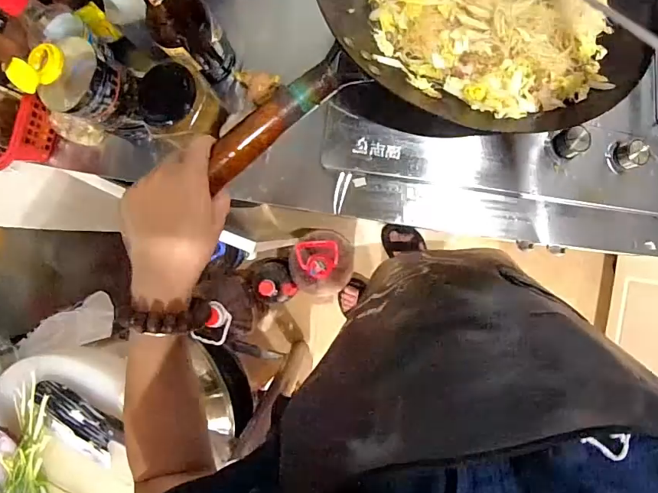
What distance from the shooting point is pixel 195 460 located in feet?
1.08

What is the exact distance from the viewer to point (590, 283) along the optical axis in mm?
1301

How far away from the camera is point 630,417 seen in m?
0.18

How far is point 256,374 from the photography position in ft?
4.08

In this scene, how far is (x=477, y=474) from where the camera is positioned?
200 millimetres

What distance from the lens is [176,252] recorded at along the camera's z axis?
0.33 metres

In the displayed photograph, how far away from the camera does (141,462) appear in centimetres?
33.3

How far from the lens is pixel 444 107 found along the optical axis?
0.42 metres

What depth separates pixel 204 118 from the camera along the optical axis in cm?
50.4
